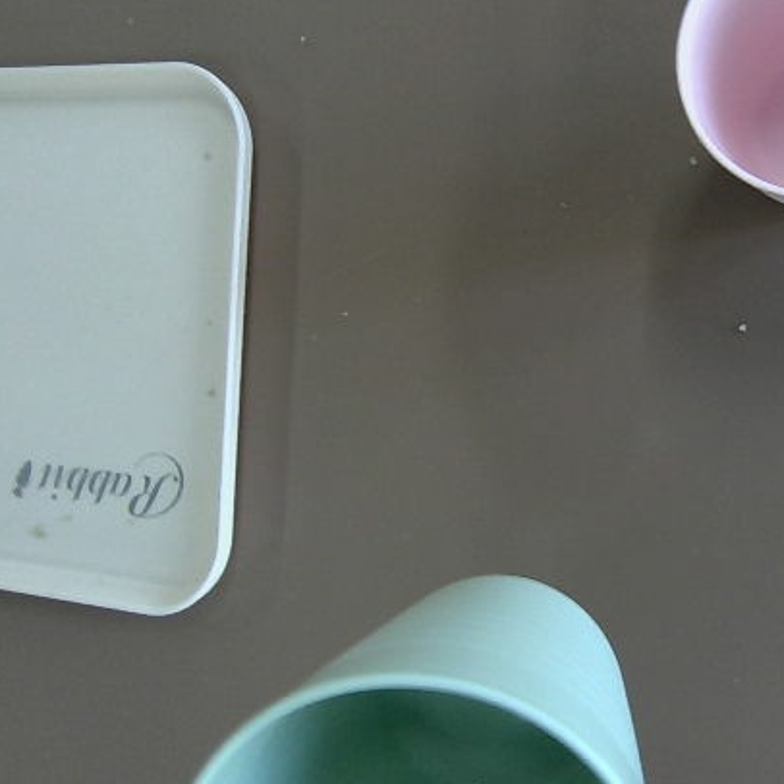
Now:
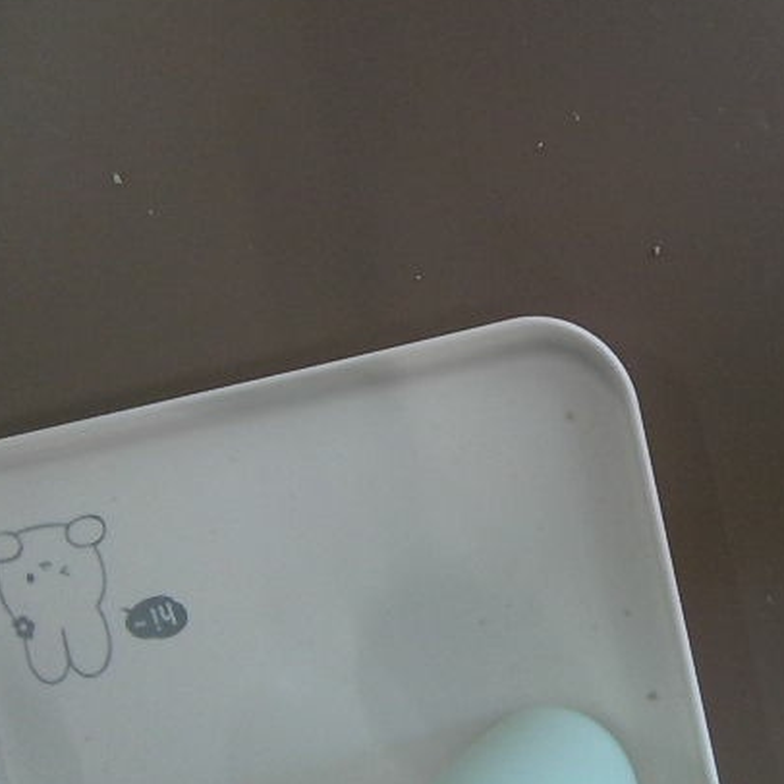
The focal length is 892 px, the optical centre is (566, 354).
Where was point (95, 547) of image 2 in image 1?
out of view
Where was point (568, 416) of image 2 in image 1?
[207, 156]
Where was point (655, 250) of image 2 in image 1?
[302, 36]
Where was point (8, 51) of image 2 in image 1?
out of view
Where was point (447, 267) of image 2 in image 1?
[153, 16]
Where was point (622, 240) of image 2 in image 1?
[282, 24]
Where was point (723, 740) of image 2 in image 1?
[253, 440]
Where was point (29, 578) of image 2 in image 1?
out of view
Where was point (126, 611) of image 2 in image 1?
out of view
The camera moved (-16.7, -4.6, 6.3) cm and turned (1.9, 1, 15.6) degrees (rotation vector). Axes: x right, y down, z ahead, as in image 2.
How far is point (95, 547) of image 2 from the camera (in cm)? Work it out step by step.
Match in image 1: out of view, so can't triangulate
Estimated depth ~ 34.8 cm
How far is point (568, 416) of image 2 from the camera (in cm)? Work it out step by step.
Match in image 1: (207, 156)
Lens distortion: small
Corrected for the turn = (207, 156) rotated by (-1.9, -1, -15.6) degrees = (155, 291)
Disparity in x = 155 - 568 = -413 px
Pixels from centre = 155 - 566 = -411 px
Depth = (focal length * move right - pixels from centre * move ahead) / disparity = (892 * (-16.7) - (-411) * 6.3) / (-413) = (-14896.4 - (-2589.3)) / (-413) = -12307.1 / (-413) = 29.8 cm
